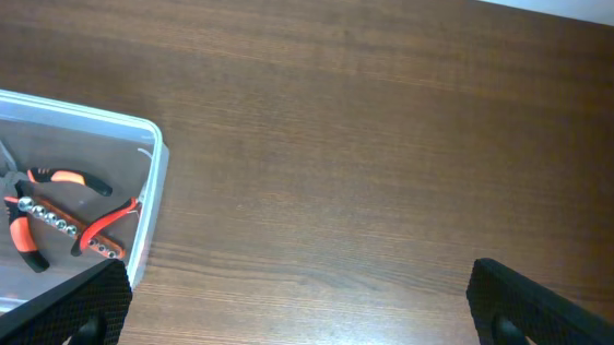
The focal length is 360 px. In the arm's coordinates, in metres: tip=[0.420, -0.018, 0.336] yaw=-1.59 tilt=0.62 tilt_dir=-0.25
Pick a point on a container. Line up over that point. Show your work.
Container: pixel (58, 133)
Going straight down, the gripper lands at: (250, 223)
Offset right in the picture ~ -0.229 m
Offset up in the picture ~ 0.104 m
Picture right, in the arm's axes = (cos(yaw), sin(yaw)) = (cos(-1.59), sin(-1.59)) = (-0.019, -1.000)
Picture up, in the arm's axes = (-sin(yaw), cos(yaw)) = (1.000, -0.019)
Move = offset right * picture right + offset up * picture up = -0.229 * (-0.019, -1.000) + 0.104 * (1.000, -0.019) = (0.108, 0.227) m
New position = tip + move = (0.420, -0.018) + (0.108, 0.227) = (0.528, 0.209) m
Distance to move = sqrt(0.108**2 + 0.227**2) = 0.251 m
Lined up to begin with (within 0.02 m)? 0.251 >= 0.02, so no
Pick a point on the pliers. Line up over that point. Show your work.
Pliers: pixel (38, 175)
Going straight down, the gripper lands at: (250, 223)
Offset right in the picture ~ -0.237 m
Offset up in the picture ~ 0.052 m
Picture right, in the arm's axes = (cos(yaw), sin(yaw)) = (cos(-1.59), sin(-1.59)) = (-0.019, -1.000)
Picture up, in the arm's axes = (-sin(yaw), cos(yaw)) = (1.000, -0.019)
Move = offset right * picture right + offset up * picture up = -0.237 * (-0.019, -1.000) + 0.052 * (1.000, -0.019) = (0.057, 0.236) m
New position = tip + move = (0.420, -0.018) + (0.057, 0.236) = (0.477, 0.218) m
Distance to move = sqrt(0.057**2 + 0.236**2) = 0.243 m
Lined up to begin with (within 0.02 m)? 0.243 >= 0.02, so no
